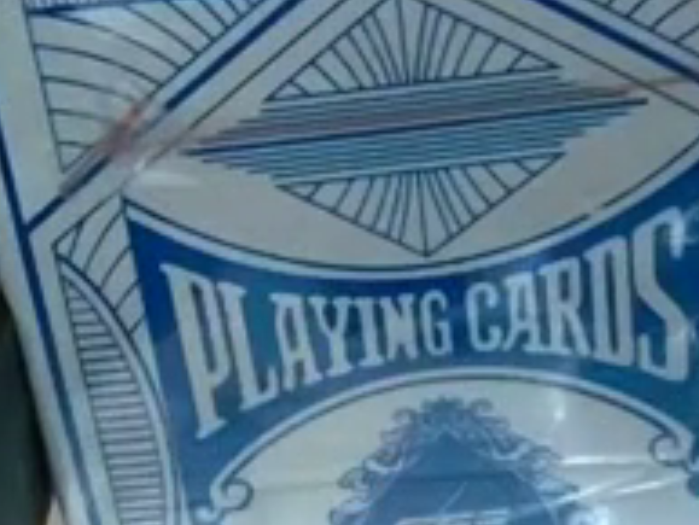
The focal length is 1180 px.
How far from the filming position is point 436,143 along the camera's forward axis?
84 mm

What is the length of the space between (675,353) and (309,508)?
0.032 m

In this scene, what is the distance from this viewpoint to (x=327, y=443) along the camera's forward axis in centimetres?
9.6

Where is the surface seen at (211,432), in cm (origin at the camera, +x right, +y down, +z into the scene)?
(-1.1, 1.3, 9.5)

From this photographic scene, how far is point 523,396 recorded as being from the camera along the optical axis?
0.308 ft

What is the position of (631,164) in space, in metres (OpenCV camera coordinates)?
(0.020, -0.007, 0.085)

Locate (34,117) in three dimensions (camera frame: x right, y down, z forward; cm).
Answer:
(-2.2, -1.0, 8.3)

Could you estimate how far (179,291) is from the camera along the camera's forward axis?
8.9 centimetres

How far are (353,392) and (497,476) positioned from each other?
0.014 meters

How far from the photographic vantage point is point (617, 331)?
0.091m

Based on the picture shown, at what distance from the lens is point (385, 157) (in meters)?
0.085

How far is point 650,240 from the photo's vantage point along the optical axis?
0.088 metres

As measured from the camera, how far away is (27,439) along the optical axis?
0.098 metres

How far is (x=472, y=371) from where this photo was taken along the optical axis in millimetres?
93
